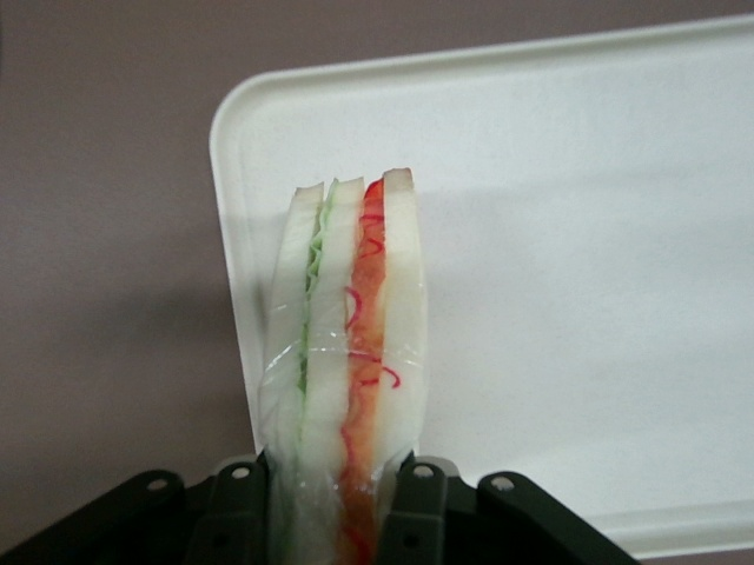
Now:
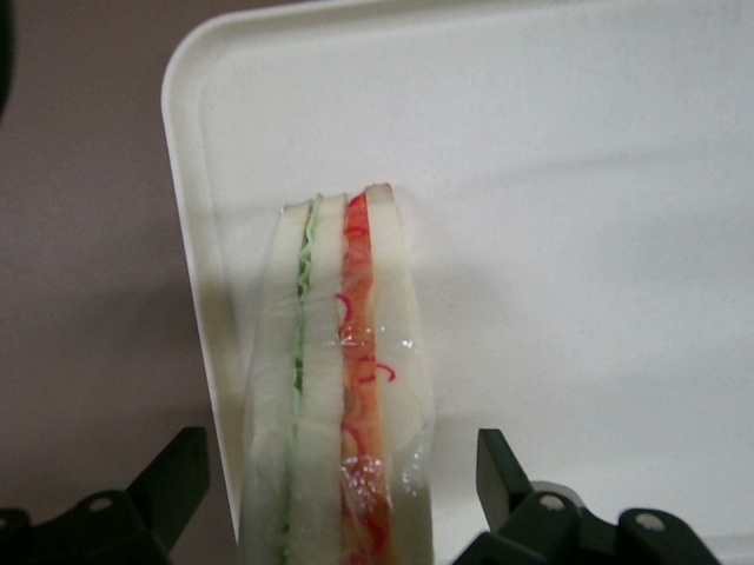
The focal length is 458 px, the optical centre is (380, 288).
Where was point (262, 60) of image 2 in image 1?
[292, 109]
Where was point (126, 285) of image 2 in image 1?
[173, 293]
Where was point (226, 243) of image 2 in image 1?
[260, 258]
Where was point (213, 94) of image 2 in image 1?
[252, 136]
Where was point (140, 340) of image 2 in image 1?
[184, 340]
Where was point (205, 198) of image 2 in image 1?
[243, 221]
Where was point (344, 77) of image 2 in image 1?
[360, 124]
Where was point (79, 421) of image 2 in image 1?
[129, 409]
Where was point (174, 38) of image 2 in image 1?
[219, 89]
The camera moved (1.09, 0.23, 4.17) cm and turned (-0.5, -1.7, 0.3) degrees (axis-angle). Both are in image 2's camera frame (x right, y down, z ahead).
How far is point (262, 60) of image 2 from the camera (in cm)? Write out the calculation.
Match in image 1: (292, 109)
Lens distortion: small
With the camera's turn undone = (292, 109) rotated by (0.5, 1.7, -0.3) degrees = (305, 106)
Disparity in y = 106 − 60 = 46 px
Pixels from centre = 106 − 288 = -182 px
Depth = (focal length × move down − pixels from centre × move ahead) / disparity = (458 × 0.23 − (-182) × 4.17) / 46 = (105.34 − (-758.94)) / 46 = 864.28 / 46 = 18.8 cm
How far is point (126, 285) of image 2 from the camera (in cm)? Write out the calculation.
Match in image 1: (173, 293)
Lens distortion: small
With the camera's turn undone = (173, 293) rotated by (0.5, 1.7, -0.3) degrees = (189, 290)
Disparity in x = 189 − 126 = 63 px
Pixels from centre = 189 − 380 = -191 px
Depth = (focal length × move right − pixels from centre × move ahead) / disparity = (458 × 1.09 − (-191) × 4.17) / 63 = (499.22 − (-796.47)) / 63 = 1295.69 / 63 = 20.6 cm
